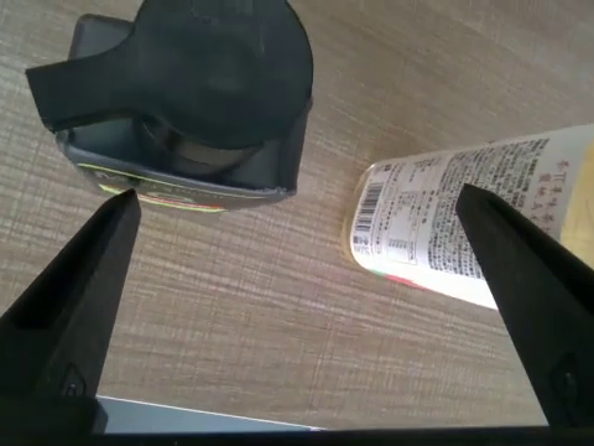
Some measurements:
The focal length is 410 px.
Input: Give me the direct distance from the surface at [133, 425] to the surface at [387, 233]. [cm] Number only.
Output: 15.2
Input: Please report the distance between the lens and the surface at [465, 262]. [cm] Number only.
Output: 15.0
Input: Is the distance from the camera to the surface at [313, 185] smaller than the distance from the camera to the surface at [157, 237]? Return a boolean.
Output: false
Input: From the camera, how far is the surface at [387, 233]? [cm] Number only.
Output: 19.0
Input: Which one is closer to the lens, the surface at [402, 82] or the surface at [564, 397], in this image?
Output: surface at [564, 397]
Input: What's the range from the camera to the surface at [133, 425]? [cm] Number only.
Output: 18.5
